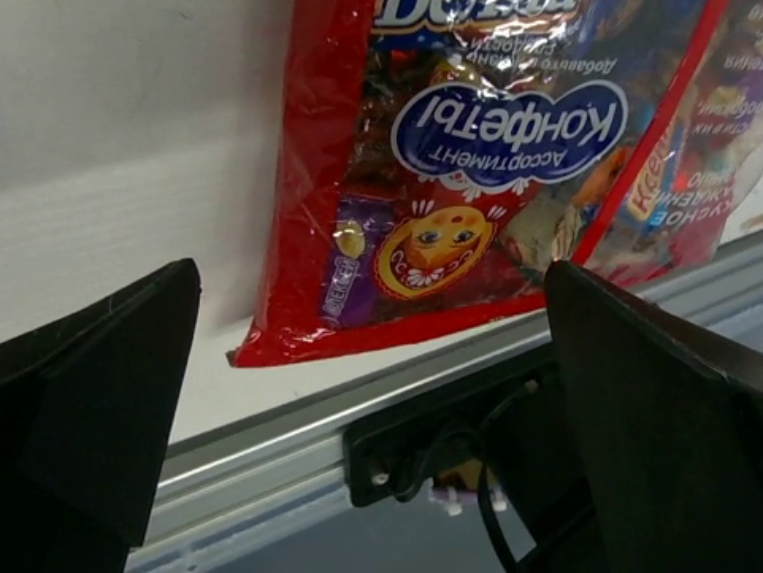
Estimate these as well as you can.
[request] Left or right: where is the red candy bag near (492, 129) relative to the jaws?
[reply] The red candy bag near (492, 129) lies to the gripper's right.
